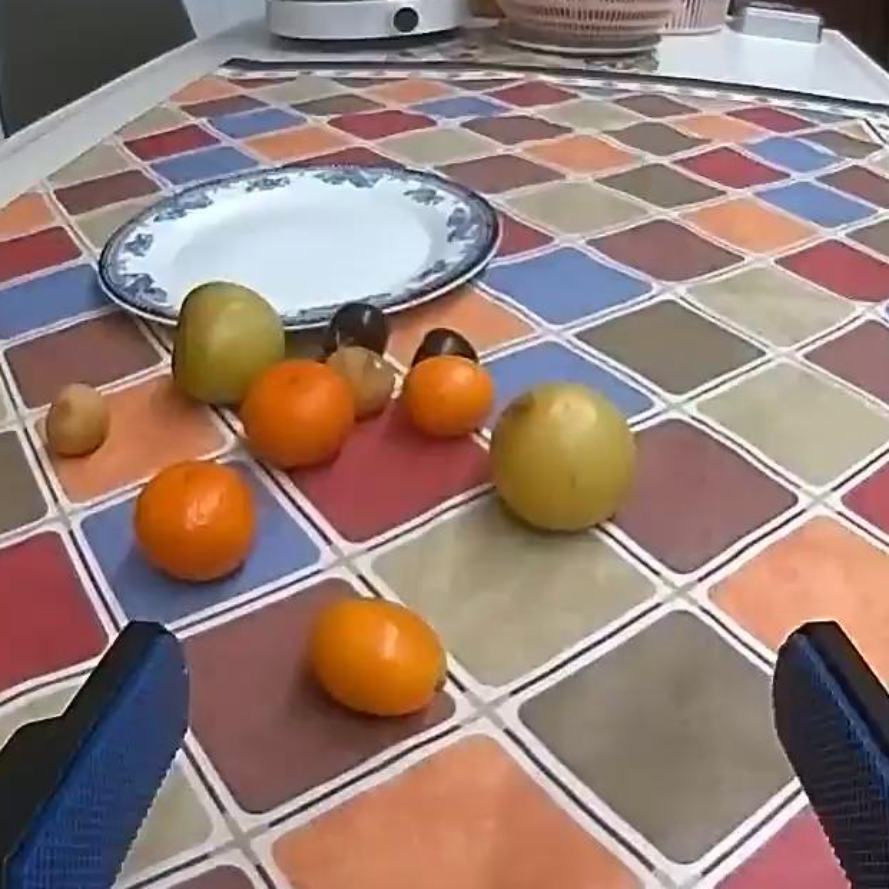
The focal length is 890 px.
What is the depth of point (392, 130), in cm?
66.8
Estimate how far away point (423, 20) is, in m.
0.91
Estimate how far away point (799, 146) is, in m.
0.66
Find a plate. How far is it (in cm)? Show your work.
Position in the image: (321, 236)
Edge pixels: (98, 271), (497, 224)
Size in the image = √((497 - 98)² + (271 - 224)²) = 402 px
Physical size ≈ 21.6 cm
Distance = focal length × physical size / size in the image = 890 × 21.6 / 402 = 47.8 cm
